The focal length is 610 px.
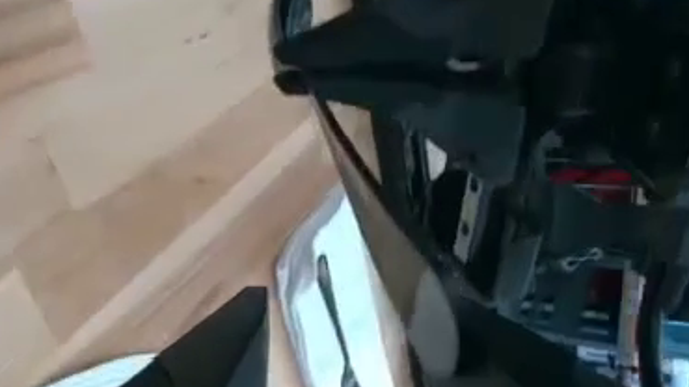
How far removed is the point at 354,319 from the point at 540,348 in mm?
444

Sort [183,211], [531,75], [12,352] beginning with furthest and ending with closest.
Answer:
[183,211] → [12,352] → [531,75]

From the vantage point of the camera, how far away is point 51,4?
238 mm

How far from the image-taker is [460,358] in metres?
0.086

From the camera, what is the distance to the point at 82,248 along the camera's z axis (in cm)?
26.0

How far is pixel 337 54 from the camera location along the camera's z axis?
0.185 metres

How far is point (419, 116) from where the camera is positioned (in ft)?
0.651

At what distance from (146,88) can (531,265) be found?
19.4cm

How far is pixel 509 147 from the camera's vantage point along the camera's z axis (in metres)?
0.200

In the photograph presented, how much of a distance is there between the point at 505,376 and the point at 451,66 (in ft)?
0.457

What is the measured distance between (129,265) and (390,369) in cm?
38.7

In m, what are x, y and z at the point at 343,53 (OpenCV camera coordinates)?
(-0.001, -0.043, 0.185)

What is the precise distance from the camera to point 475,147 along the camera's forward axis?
0.204 metres

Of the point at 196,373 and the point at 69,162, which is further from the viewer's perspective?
the point at 69,162

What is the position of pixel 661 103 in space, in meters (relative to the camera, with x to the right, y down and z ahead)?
(0.091, -0.026, 0.183)

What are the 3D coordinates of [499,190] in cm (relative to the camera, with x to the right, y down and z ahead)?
(5.6, -0.1, 22.8)

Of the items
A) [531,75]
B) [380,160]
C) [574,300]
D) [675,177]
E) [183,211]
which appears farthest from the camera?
[574,300]

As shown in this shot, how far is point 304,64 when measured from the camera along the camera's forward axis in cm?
18.5

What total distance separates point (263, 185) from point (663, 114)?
25.4cm

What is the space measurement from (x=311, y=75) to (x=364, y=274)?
14.08 inches

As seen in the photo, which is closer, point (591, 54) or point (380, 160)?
point (591, 54)

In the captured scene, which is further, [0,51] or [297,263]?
[297,263]

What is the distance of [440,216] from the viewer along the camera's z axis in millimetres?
278
